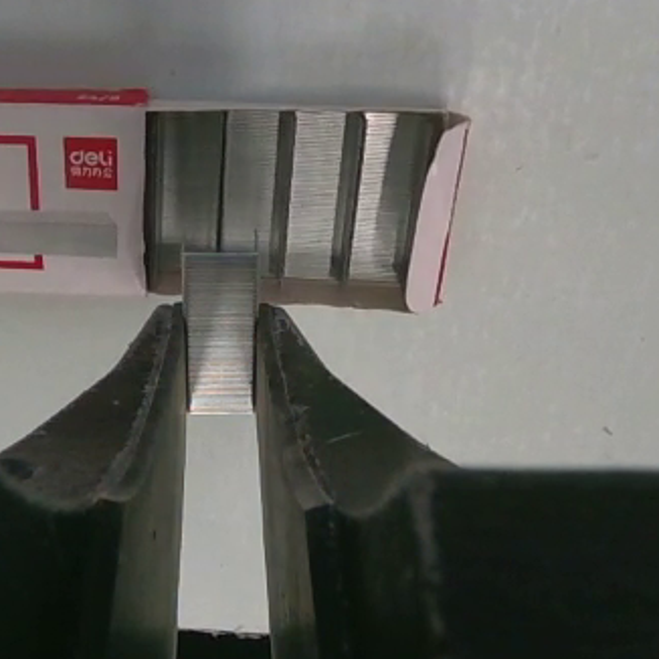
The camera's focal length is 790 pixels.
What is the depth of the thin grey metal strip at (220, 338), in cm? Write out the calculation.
True size ≈ 2.9 cm
Endpoints: (220, 253), (220, 413)
Size in the image = 413 - 253 = 160 px
Depth = focal length × true size / size in the image = 790 × 2.9 / 160 = 14.3 cm
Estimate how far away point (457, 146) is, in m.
0.145
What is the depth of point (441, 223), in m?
0.150
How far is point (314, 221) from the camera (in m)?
0.156
